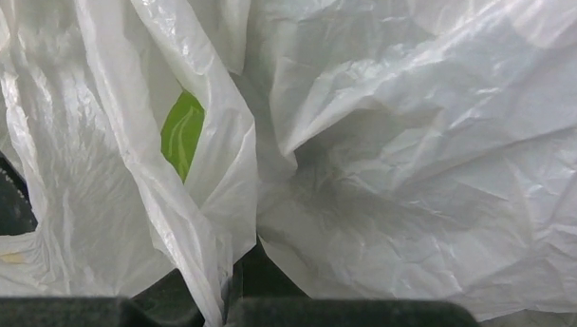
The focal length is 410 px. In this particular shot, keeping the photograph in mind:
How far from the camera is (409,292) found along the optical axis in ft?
0.546

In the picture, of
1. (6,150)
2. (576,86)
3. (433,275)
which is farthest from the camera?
(6,150)

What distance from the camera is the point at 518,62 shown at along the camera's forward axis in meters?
0.147

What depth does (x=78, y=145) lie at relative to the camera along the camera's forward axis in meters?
0.249

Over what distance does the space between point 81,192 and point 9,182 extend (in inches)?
5.05

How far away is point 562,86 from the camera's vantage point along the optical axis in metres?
0.145

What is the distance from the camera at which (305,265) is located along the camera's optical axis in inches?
7.09

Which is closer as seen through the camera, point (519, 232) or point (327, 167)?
point (519, 232)

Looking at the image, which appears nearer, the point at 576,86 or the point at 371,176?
the point at 576,86

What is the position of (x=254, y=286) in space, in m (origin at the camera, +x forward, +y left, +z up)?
(0.084, 0.007, -0.026)

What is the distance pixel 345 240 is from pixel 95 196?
0.531 ft

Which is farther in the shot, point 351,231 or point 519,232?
point 351,231

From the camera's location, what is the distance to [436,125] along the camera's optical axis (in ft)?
0.524

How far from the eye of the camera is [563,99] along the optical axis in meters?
0.145

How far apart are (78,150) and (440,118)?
0.689 feet

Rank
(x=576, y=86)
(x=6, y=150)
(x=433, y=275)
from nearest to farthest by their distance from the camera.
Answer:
(x=576, y=86) < (x=433, y=275) < (x=6, y=150)

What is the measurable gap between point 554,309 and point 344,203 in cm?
8.3

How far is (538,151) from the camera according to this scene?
0.150m

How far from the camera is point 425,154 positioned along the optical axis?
0.532 ft

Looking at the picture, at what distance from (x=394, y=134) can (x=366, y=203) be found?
3.1 centimetres

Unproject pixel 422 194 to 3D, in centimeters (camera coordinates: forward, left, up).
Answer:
(16.6, -5.2, -1.2)

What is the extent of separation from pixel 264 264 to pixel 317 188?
8.6cm

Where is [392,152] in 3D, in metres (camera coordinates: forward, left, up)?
(0.169, -0.041, 0.004)
